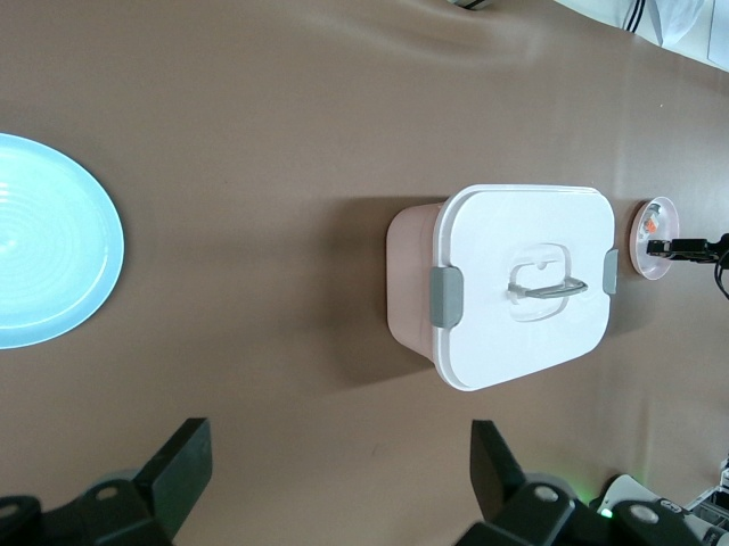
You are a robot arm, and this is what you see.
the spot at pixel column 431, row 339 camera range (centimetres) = 50.1
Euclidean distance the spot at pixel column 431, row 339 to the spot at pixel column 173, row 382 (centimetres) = 28.7
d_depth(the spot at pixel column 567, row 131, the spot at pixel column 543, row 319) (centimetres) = 21.5
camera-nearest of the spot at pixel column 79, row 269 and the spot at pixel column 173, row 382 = spot at pixel column 79, row 269
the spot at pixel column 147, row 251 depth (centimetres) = 45.0
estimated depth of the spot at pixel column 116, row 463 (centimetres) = 45.7
